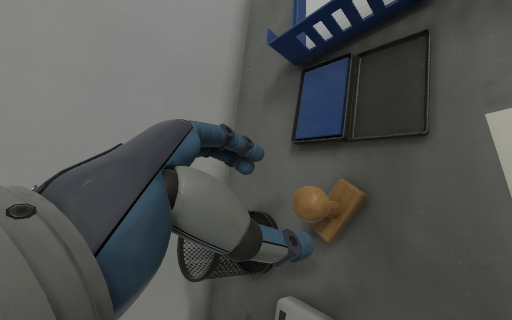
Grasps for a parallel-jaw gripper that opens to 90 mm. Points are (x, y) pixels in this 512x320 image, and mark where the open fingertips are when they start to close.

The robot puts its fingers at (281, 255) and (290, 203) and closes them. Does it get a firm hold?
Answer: No

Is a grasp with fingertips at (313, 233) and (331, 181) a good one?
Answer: Yes

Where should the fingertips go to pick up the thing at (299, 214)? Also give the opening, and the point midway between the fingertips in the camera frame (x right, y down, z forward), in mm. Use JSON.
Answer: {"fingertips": [[315, 235], [326, 179]], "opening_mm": 52, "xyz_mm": [60, 43, 203]}

